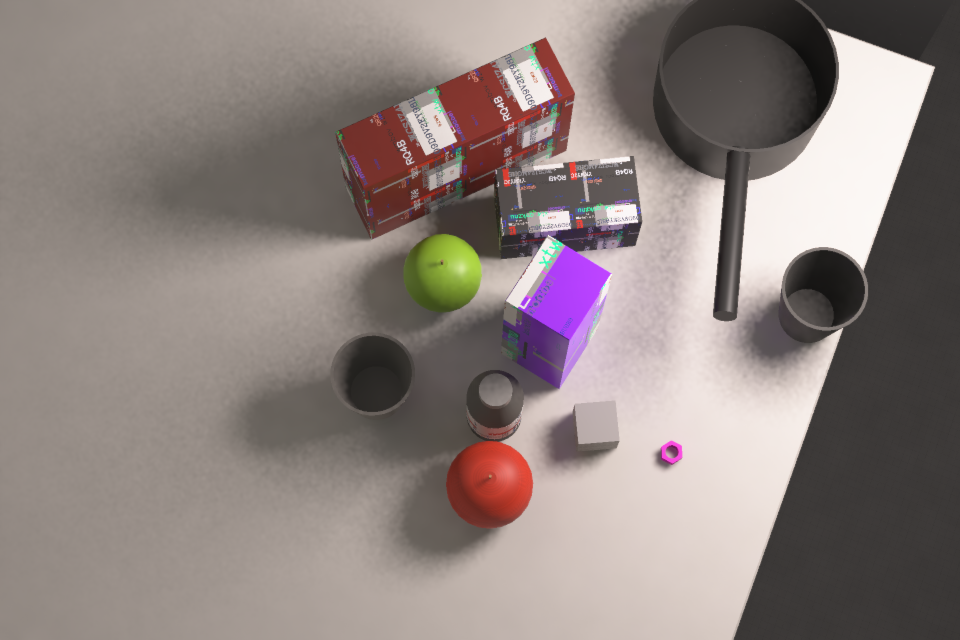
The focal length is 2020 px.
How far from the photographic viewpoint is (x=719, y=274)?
1.832 metres

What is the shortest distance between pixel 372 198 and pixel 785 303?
15.32 inches

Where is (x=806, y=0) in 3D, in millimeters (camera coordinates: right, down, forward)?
(378, -370, 2335)

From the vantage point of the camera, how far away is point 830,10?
2336 mm

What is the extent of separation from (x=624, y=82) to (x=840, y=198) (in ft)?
0.791

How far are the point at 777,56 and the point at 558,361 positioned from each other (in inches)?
16.35

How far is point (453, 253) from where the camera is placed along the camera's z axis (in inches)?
74.20

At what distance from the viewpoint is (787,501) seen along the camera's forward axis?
2598 mm

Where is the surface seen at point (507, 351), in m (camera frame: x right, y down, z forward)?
(0.026, 0.030, 1.905)

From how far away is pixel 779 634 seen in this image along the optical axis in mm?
2556

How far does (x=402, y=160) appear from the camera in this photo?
1806mm

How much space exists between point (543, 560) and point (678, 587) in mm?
128

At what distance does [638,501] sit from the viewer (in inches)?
74.66

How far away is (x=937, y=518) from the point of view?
2594 mm

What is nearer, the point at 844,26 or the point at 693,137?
the point at 693,137

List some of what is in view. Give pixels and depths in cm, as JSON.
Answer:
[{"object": "box", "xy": [567, 206], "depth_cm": 188.1}]

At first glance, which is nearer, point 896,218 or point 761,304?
point 761,304
